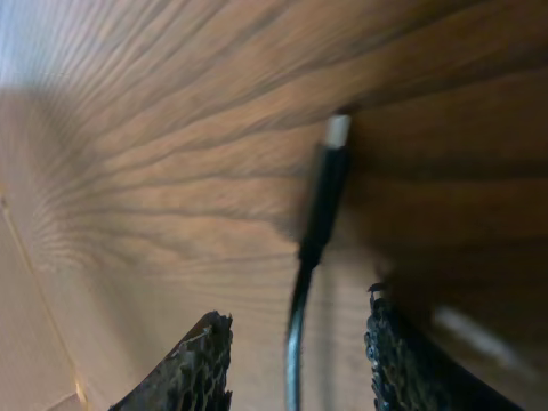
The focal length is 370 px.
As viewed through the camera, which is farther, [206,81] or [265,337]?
[265,337]

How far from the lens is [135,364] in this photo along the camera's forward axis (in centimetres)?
31.7

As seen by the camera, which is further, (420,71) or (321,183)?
(321,183)

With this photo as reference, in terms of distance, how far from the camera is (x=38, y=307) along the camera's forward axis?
701 mm

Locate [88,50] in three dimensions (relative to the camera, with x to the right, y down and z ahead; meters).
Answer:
(-0.091, -0.076, 0.182)

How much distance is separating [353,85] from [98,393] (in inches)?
24.75

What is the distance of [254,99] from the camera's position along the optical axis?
0.347 feet

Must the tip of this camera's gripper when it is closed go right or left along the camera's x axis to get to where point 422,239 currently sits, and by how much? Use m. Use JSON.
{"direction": "right", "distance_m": 0.030}

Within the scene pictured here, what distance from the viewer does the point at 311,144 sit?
0.095 m

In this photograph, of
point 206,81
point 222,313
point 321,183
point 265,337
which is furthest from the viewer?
point 222,313

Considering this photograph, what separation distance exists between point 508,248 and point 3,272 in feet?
2.685

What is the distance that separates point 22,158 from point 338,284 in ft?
1.414

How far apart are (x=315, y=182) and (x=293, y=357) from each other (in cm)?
5.6

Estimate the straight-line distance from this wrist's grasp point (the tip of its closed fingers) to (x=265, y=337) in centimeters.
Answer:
5.0

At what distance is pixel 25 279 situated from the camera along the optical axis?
2.286 ft

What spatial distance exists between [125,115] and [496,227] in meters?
0.161

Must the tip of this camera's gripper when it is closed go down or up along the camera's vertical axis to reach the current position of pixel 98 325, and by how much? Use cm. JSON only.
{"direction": "down", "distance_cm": 8.9}

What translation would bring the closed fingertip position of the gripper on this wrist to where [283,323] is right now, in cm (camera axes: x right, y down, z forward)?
(0.1, 0.7, 3.5)

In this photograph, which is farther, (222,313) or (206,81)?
(222,313)

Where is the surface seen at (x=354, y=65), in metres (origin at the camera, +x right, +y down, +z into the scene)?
(0.017, -0.030, 0.079)

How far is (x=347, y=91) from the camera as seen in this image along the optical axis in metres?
0.082

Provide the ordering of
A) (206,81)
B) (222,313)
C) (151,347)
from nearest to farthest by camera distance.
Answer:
(206,81) < (222,313) < (151,347)

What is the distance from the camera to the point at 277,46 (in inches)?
3.66

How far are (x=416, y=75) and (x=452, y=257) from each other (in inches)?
1.48

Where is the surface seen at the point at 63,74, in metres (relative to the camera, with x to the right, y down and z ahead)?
(-0.124, -0.077, 0.220)

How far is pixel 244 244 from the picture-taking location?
0.132 meters

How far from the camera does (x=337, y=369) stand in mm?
115
